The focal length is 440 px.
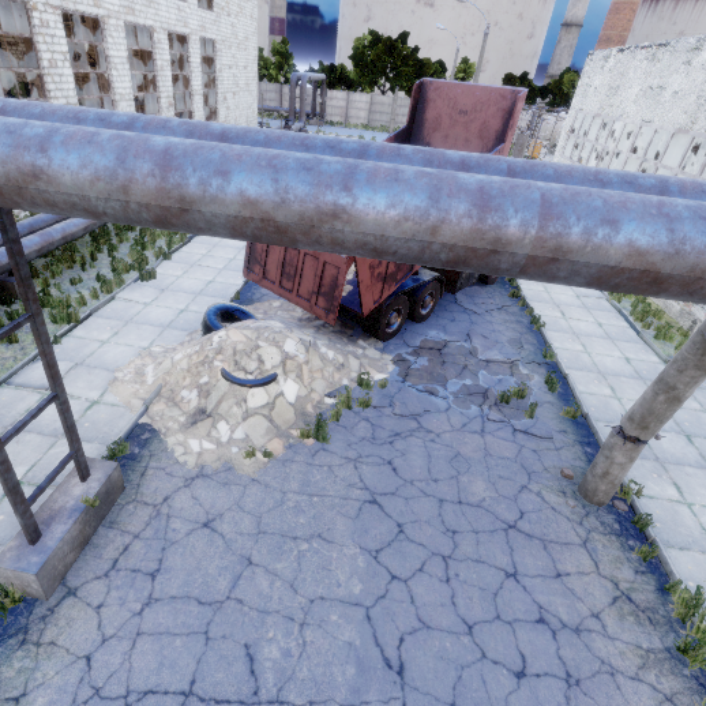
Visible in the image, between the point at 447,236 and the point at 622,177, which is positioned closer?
the point at 447,236

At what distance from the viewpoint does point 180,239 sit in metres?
15.3

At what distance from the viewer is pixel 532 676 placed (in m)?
5.34

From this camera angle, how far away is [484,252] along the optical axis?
102 inches

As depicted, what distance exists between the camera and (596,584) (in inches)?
255

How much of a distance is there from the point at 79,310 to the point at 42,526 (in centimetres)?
723

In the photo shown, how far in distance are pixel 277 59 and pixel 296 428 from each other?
203 feet

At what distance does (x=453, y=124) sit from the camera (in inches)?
477

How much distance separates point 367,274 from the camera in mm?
8959

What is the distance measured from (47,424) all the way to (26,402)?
86cm

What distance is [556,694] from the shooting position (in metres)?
5.23

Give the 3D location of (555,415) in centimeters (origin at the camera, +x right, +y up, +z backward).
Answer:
(435, -133, -970)

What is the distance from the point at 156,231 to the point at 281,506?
12.6 m

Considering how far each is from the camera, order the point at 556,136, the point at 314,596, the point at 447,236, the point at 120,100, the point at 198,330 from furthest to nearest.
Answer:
the point at 556,136 > the point at 120,100 > the point at 198,330 > the point at 314,596 > the point at 447,236

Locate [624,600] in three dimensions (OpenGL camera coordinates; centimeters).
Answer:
(376, -344, -632)

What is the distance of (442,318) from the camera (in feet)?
42.5

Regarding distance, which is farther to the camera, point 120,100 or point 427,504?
point 120,100

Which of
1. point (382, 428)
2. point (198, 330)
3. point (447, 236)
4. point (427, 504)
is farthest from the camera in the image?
point (198, 330)

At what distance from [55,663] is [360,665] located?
135 inches

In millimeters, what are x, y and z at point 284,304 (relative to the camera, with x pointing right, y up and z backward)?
(-2001, 1399, -12418)

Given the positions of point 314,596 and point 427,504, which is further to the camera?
point 427,504

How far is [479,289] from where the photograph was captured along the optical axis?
14.9m

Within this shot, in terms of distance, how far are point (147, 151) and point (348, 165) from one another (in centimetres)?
120
